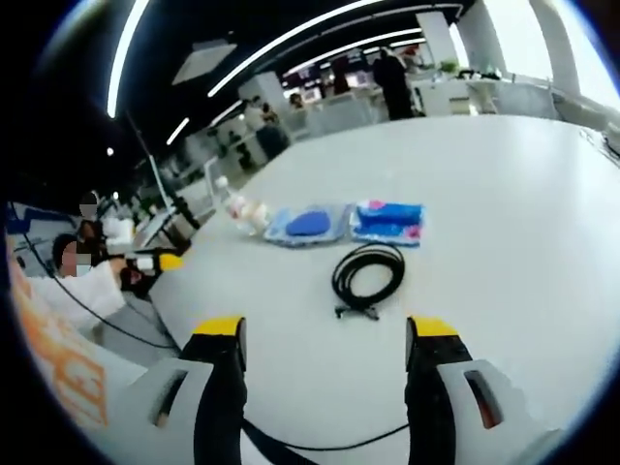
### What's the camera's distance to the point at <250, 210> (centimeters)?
50.5 cm.

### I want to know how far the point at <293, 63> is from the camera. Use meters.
3.739 m.

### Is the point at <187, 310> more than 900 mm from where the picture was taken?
No.

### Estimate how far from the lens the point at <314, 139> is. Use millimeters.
1130 mm.

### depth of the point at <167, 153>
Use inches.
146.4 in.

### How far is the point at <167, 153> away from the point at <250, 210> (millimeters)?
5114 mm.

